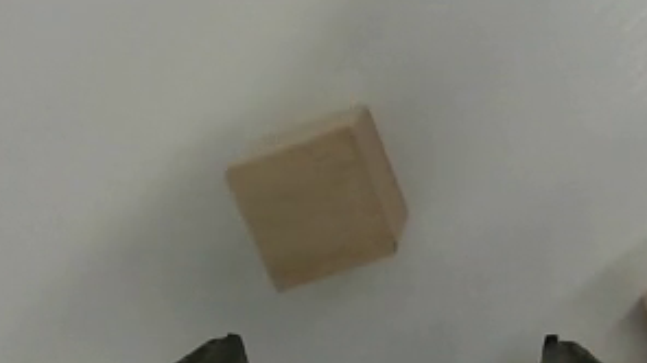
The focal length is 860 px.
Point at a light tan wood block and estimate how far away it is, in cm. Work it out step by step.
Position in the image: (320, 200)
Edge pixels: (249, 227), (392, 173)
Apparent size = √((392 - 249)² + (227 - 173)²) = 153 px
True size ≈ 3.4 cm
Depth = focal length · true size / apparent size = 860 · 3.4 / 153 = 19.1 cm
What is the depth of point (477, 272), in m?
0.216
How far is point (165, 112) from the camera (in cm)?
20.9
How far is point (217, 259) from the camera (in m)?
0.220
